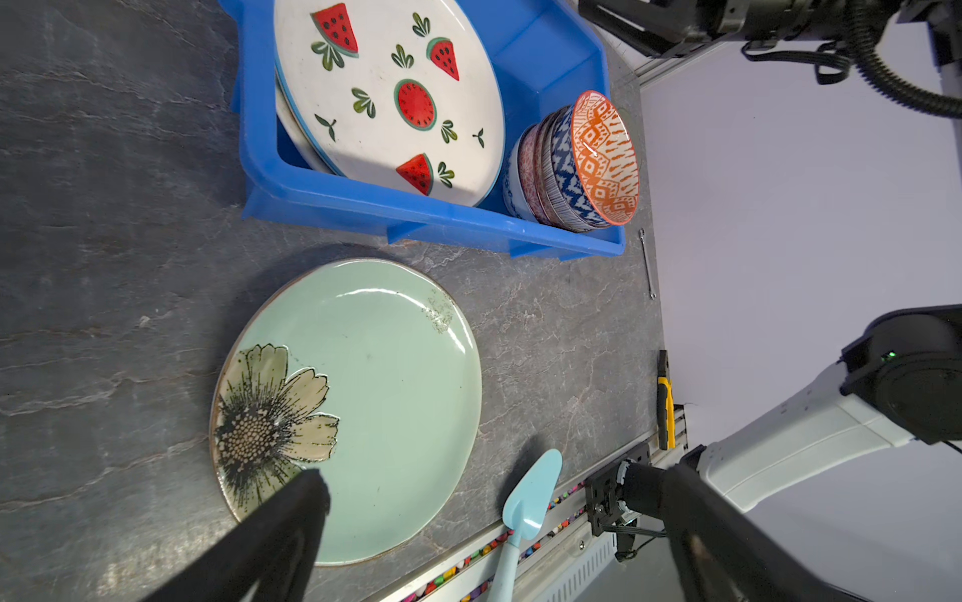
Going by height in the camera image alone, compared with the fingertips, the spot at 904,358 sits higher.
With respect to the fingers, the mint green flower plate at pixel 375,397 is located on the left.
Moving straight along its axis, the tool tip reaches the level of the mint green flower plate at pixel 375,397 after 142mm.
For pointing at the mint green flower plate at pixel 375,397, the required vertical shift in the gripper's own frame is down.
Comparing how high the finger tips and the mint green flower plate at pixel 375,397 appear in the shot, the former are lower.
